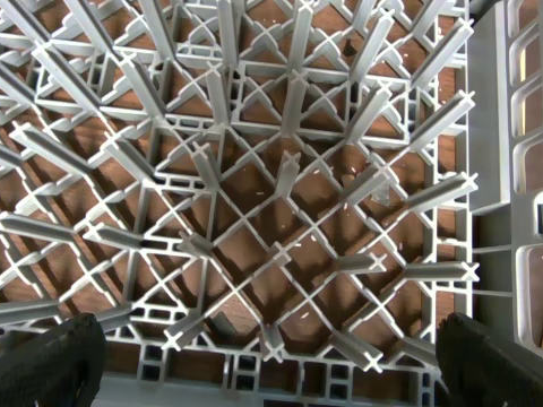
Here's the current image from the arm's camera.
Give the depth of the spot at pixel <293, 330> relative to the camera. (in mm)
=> 280 mm
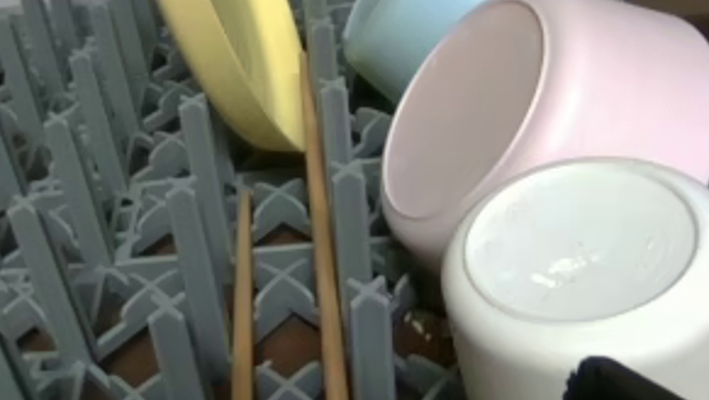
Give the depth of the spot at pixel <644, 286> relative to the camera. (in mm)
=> 154 mm
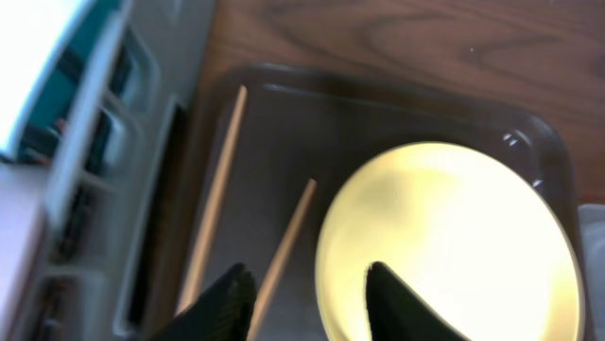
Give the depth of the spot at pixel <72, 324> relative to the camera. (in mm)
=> 142 mm
